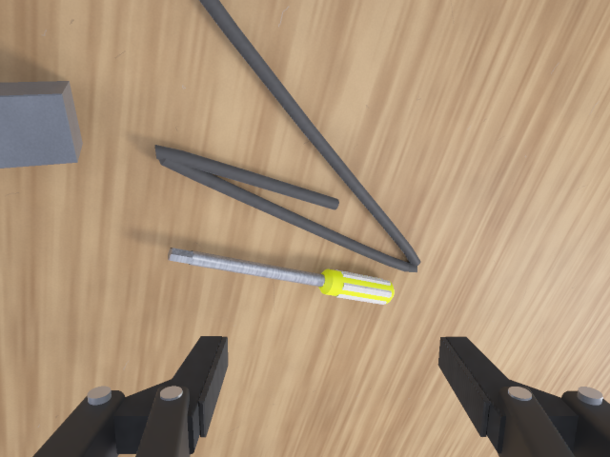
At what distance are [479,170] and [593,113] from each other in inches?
3.12

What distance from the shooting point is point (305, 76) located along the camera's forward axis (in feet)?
0.630

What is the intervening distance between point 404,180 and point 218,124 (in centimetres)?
10.4

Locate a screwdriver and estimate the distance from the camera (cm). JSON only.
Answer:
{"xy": [324, 280], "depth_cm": 23.8}

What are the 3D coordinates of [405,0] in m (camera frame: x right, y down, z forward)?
(0.044, -0.099, 0.191)

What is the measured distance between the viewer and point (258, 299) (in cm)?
24.2

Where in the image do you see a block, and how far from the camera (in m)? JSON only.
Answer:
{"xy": [38, 124], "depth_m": 0.146}

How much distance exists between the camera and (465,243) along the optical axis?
27.6 centimetres

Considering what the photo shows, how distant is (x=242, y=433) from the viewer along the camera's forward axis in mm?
291

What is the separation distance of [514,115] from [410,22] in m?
0.087

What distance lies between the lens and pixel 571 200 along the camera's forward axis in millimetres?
291

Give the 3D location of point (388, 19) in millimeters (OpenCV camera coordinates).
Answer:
(37, -92, 192)

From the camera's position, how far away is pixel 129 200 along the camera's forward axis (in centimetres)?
19.2

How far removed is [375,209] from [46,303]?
0.165 metres

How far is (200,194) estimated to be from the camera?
20.2cm

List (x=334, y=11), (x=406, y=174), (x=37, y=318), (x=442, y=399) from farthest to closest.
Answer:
(x=442, y=399), (x=406, y=174), (x=37, y=318), (x=334, y=11)

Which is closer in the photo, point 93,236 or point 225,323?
point 93,236

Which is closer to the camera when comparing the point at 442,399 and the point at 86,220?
the point at 86,220

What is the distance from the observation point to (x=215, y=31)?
0.172 m
